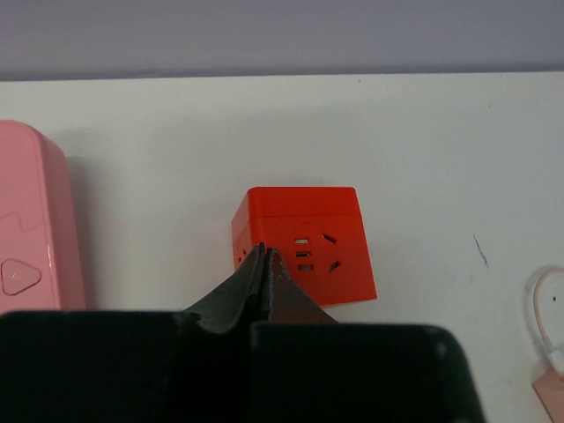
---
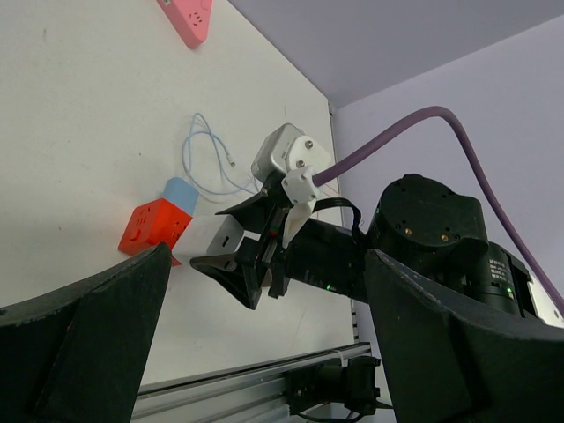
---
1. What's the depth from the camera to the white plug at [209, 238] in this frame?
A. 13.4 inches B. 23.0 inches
A. 13.4 inches
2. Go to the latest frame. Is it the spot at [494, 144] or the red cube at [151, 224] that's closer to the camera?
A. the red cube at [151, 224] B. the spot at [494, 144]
A. the red cube at [151, 224]
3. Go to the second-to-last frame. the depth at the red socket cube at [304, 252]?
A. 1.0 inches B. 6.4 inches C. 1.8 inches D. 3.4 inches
B. 6.4 inches
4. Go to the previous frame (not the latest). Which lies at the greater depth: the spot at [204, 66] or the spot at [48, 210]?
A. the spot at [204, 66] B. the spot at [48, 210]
A. the spot at [204, 66]
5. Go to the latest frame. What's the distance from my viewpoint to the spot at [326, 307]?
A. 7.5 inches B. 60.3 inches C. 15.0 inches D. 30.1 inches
D. 30.1 inches
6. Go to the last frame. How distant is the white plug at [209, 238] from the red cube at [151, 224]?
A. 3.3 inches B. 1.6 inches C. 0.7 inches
A. 3.3 inches
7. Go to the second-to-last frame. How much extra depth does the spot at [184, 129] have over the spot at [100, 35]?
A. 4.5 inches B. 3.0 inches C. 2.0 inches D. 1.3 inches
D. 1.3 inches
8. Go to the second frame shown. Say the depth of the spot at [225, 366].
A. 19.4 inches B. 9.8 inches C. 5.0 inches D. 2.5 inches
A. 19.4 inches
